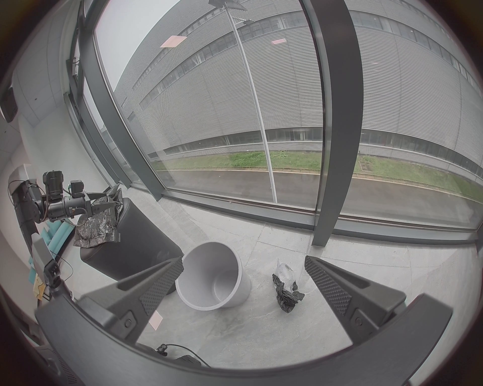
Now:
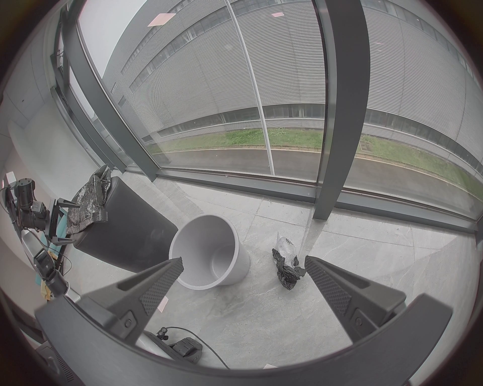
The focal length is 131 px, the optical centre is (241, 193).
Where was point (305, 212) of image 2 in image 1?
[304, 239]
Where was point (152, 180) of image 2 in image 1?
[157, 199]
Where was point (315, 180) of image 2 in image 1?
[314, 208]
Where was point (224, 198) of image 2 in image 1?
[228, 224]
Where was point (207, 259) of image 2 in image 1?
[209, 282]
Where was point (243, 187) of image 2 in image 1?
[246, 213]
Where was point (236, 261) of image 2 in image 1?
[239, 285]
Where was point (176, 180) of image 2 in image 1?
[181, 202]
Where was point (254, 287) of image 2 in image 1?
[254, 310]
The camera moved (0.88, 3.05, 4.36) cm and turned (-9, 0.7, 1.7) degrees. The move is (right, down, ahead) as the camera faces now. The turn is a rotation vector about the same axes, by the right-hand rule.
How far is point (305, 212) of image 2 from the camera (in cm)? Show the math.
Same point in image 1: (304, 239)
Lens distortion: too large to triangulate
Depth ≈ 54.1 cm
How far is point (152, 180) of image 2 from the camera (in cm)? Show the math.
Same point in image 1: (157, 199)
Lens distortion: too large to triangulate
Depth ≈ 119.1 cm
